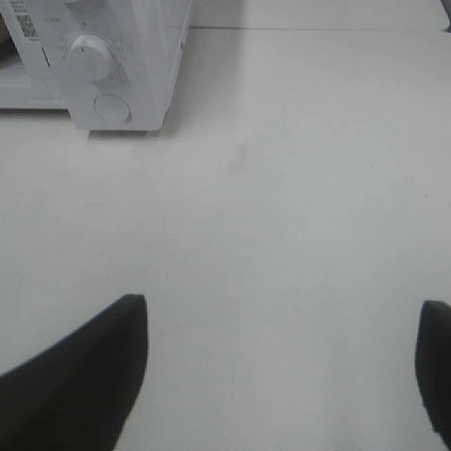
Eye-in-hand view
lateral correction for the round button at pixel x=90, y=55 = left
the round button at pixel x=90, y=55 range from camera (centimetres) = 42.6
